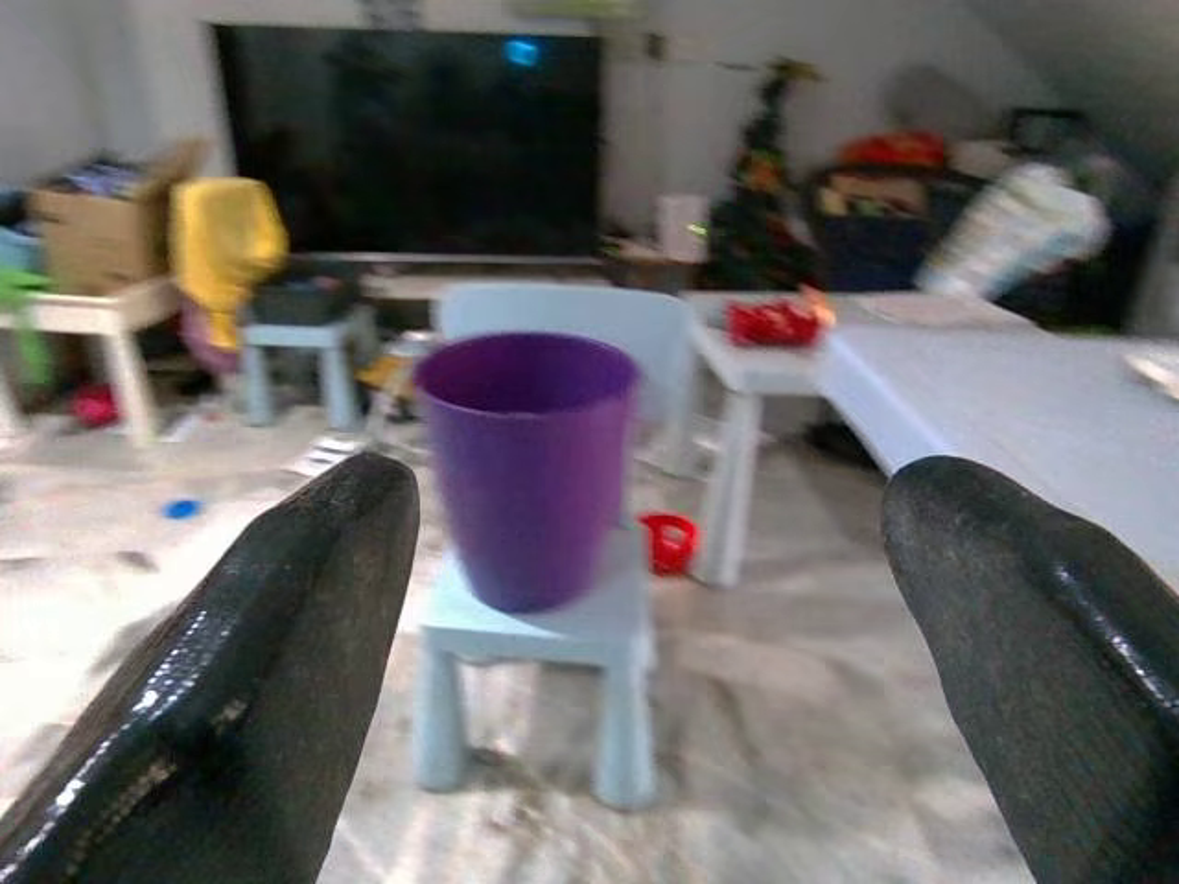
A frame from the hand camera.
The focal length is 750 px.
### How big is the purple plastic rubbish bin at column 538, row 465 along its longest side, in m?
I make the purple plastic rubbish bin at column 538, row 465 about 0.355 metres.

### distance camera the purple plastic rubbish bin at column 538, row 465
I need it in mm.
840 millimetres, roughly.

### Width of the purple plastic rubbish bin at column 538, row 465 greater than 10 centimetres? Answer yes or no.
Yes

